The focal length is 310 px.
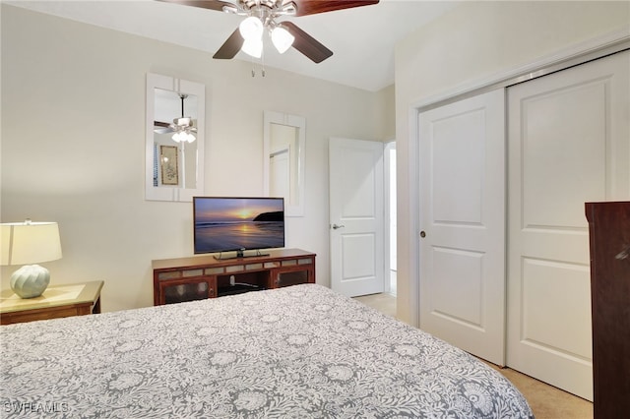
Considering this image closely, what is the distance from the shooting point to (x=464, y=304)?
2.49m

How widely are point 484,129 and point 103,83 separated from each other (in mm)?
3151

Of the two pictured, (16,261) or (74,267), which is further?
(74,267)

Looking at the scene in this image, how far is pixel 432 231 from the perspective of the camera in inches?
107

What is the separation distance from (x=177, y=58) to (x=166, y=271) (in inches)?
79.6

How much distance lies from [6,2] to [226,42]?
1.87 metres

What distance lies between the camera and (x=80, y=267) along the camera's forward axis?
2.60 m

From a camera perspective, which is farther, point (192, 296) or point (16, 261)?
point (192, 296)

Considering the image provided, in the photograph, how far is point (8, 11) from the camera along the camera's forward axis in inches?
95.0

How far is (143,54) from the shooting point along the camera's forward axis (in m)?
2.85

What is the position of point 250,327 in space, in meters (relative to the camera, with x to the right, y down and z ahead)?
(-0.27, 0.48, 1.29)

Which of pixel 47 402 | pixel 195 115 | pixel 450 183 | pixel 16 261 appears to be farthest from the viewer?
pixel 195 115

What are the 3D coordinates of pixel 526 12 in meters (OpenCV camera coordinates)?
(1.39, -1.30, 2.06)

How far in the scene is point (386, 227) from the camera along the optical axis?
4176 mm

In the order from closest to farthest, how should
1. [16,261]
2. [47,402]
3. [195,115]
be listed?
[47,402] → [16,261] → [195,115]

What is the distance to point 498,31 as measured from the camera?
2.21 meters

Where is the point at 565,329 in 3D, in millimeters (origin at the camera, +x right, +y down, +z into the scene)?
(1557, 743, 1942)

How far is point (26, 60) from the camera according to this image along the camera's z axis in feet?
8.05

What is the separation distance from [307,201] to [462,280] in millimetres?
1891

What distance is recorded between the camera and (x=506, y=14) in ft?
7.09

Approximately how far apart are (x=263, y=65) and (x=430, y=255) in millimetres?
2627

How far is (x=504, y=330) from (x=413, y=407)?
6.19ft

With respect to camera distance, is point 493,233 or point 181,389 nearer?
point 181,389
